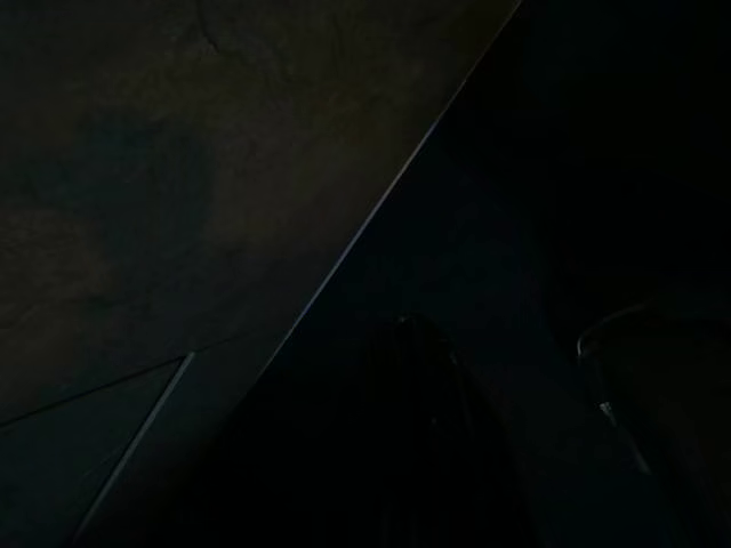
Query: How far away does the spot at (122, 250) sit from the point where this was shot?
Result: 8.5 in
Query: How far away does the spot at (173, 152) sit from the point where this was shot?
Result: 7.9 in
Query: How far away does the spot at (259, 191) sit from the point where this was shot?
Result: 11.4 in
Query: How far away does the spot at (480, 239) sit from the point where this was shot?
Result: 24.3 in
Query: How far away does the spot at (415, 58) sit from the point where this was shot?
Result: 14.5 in
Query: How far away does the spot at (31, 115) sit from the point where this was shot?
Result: 5.5 in
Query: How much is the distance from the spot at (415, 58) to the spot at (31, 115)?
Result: 11.6 in
